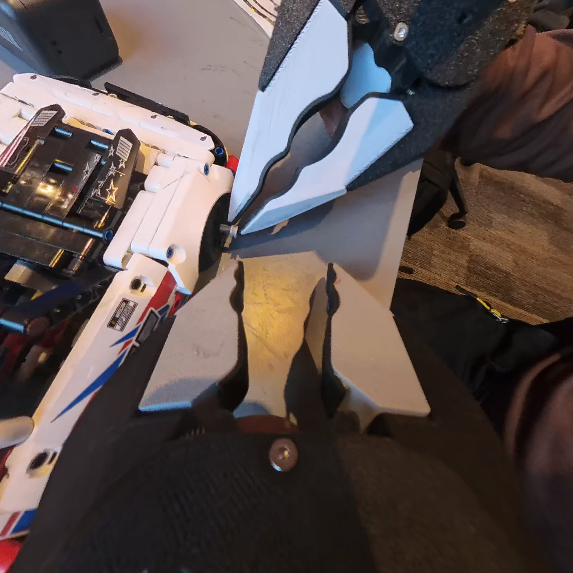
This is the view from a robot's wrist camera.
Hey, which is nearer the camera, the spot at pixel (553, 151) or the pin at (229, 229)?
the pin at (229, 229)

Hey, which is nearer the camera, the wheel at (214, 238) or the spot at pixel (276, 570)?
the spot at pixel (276, 570)

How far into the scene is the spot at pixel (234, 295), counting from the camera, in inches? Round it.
approx. 4 in

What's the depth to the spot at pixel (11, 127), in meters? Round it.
approx. 0.11 m

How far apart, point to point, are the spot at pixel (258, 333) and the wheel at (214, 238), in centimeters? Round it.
approx. 6 cm

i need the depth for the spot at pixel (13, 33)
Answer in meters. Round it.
approx. 0.15 m

